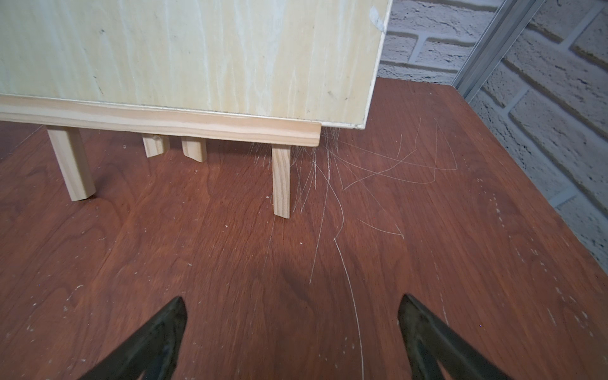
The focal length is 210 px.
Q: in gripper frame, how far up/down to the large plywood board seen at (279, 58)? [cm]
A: 9.5 cm up
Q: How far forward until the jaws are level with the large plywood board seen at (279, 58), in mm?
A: 83 mm
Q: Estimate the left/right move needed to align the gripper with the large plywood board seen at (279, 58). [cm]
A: 1.0 cm to the left
